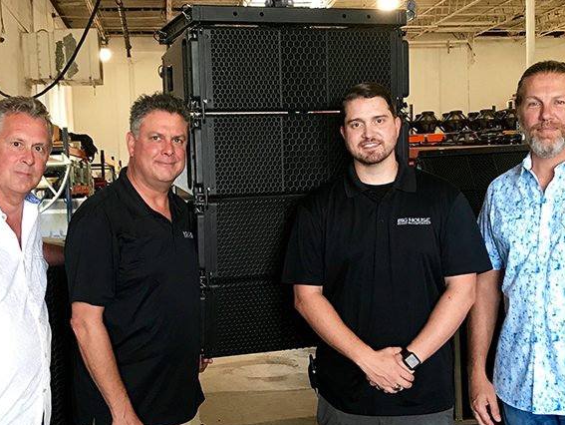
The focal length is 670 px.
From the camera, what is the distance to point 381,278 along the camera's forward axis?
75.8 inches

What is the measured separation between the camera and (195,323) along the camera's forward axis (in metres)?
1.92

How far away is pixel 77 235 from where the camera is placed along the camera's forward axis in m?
1.76

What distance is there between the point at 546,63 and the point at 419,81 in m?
16.3

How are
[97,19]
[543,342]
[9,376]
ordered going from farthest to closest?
[97,19] > [543,342] > [9,376]

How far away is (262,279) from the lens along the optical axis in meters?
2.07

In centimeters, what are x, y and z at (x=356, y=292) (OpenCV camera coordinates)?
(21, 23, 194)

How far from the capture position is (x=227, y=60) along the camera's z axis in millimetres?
1949

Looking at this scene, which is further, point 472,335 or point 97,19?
point 97,19

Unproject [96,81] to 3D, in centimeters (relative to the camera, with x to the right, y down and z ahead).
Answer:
(-269, -189, 962)

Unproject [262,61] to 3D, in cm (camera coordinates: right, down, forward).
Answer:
(-6, -45, 198)

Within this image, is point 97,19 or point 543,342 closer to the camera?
point 543,342

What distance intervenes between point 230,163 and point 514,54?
1780 centimetres

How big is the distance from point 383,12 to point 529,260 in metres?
0.86

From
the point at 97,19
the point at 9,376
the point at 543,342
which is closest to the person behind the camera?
the point at 9,376

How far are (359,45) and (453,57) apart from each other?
55.2 feet

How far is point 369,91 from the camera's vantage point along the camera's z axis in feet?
6.35

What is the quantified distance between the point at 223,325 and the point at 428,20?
49.4 ft

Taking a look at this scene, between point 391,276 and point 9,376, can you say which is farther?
point 391,276

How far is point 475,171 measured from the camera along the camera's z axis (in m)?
3.70

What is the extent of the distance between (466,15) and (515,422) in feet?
49.2

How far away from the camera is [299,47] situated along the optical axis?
6.62 ft

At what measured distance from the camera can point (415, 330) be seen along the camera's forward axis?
1920 millimetres
